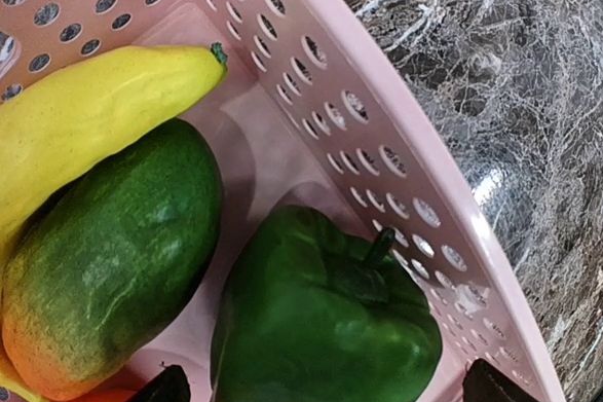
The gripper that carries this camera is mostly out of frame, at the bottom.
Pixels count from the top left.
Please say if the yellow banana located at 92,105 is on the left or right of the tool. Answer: left
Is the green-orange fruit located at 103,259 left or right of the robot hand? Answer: left
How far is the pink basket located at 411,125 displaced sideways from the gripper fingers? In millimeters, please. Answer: 14 millimeters right
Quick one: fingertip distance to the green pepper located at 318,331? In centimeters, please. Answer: about 2.3 centimeters
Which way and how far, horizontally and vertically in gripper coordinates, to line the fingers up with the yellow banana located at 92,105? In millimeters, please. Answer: 57 millimeters left / 79 millimeters up
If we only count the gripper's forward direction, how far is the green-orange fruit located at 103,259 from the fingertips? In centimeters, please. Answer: about 0.6 centimeters
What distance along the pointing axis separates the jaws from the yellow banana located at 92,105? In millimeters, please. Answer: about 11 millimeters
